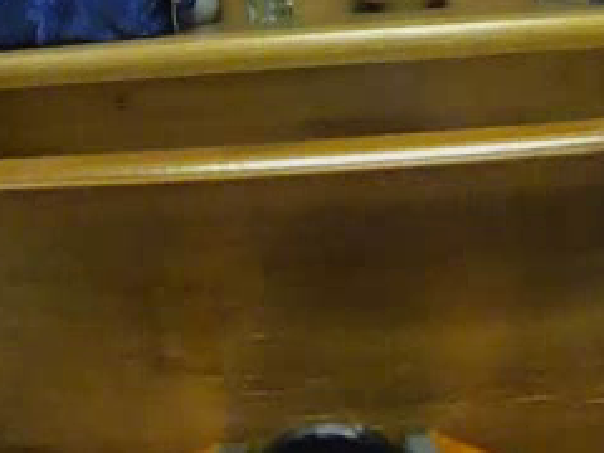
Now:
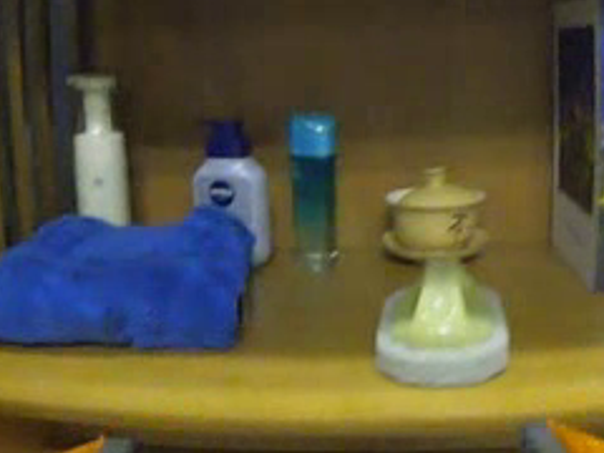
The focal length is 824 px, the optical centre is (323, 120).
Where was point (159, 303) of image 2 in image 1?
out of view
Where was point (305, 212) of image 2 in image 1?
out of view
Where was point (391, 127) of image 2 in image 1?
out of view
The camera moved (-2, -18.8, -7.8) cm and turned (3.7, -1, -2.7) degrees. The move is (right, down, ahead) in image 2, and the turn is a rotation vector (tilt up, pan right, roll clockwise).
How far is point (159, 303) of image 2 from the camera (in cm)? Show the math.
In image 1: out of view, so can't triangulate
Depth by eye ≈ 47.3 cm
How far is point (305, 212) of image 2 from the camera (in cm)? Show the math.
In image 1: out of view, so can't triangulate
Depth by eye ≈ 68.6 cm
